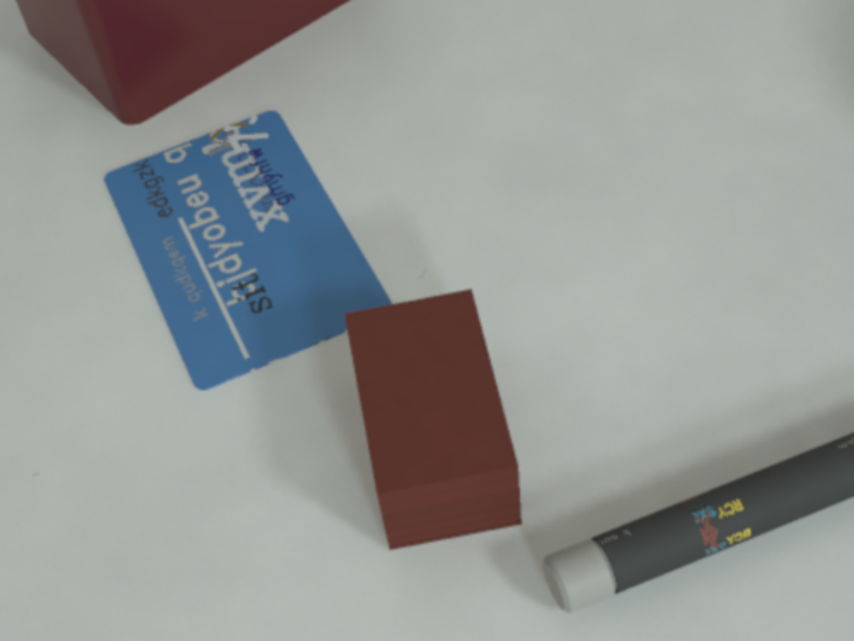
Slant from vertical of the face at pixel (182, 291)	90 deg
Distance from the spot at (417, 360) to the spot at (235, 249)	0.080 metres
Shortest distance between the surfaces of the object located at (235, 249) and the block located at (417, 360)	0.014 metres
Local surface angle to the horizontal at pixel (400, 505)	90 deg
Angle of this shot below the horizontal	51 deg
